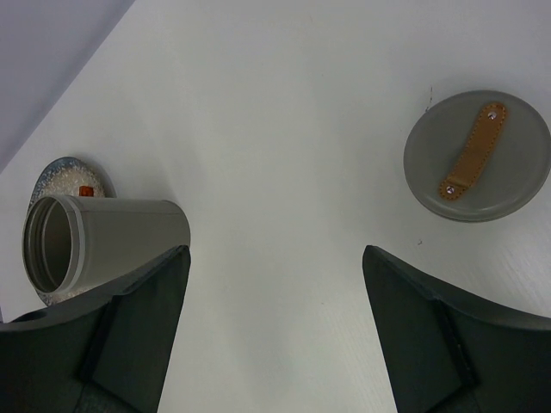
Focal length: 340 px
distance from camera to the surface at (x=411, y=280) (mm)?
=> 102 millimeters
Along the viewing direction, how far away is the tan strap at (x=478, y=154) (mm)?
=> 262 millimeters
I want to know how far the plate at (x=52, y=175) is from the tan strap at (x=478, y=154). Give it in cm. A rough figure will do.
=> 67 centimeters
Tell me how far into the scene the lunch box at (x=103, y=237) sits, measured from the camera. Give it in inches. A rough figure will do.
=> 14 inches
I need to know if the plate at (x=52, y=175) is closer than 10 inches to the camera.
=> Nope
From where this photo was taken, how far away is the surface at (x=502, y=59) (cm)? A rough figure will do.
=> 28 centimeters
